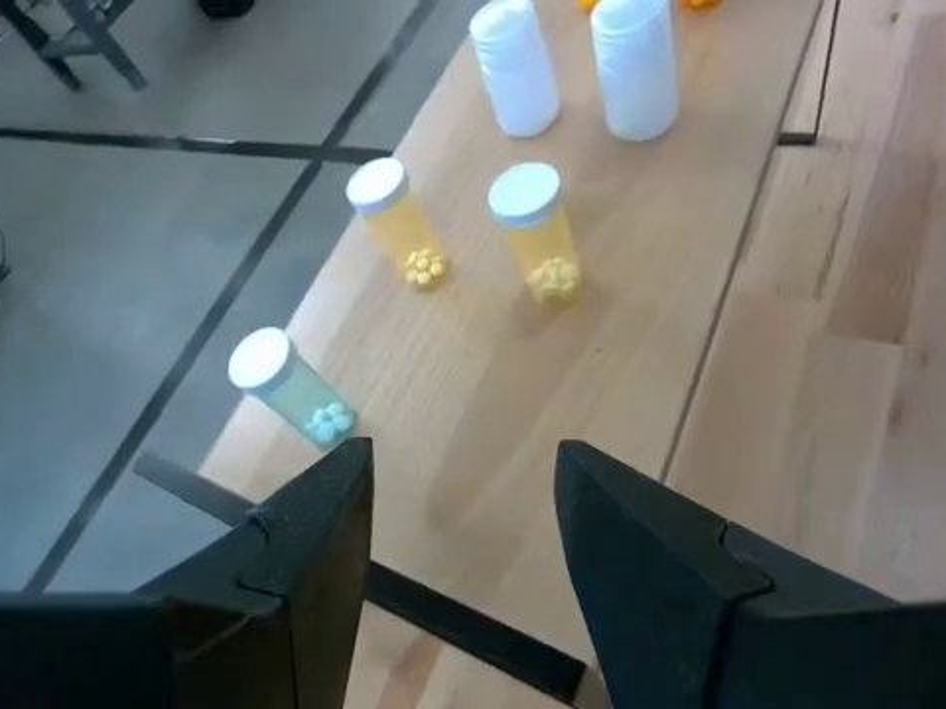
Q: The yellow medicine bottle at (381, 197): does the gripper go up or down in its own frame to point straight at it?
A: up
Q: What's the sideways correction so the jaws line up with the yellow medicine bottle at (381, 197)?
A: left: 0.026 metres
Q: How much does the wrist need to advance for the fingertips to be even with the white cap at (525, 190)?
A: roughly 0.142 metres
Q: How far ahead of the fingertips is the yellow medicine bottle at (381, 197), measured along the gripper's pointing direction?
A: roughly 0.170 metres
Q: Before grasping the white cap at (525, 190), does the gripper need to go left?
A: no
